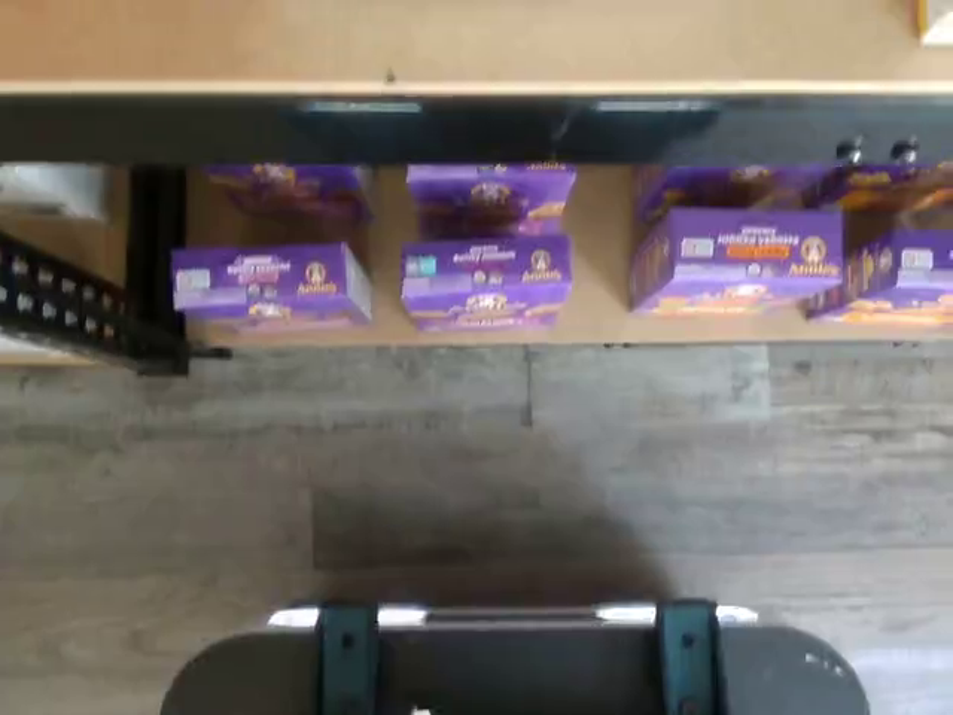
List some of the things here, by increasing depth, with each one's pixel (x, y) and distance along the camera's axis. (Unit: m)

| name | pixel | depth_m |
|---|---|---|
| purple snack box | [286, 288] | 0.730 |
| purple snack box | [694, 261] | 0.731 |
| purple snack box | [487, 283] | 0.731 |
| purple snack box | [904, 276] | 0.741 |
| purple snack box | [453, 201] | 0.799 |
| purple snack box | [328, 191] | 0.826 |
| purple snack box | [754, 186] | 0.832 |

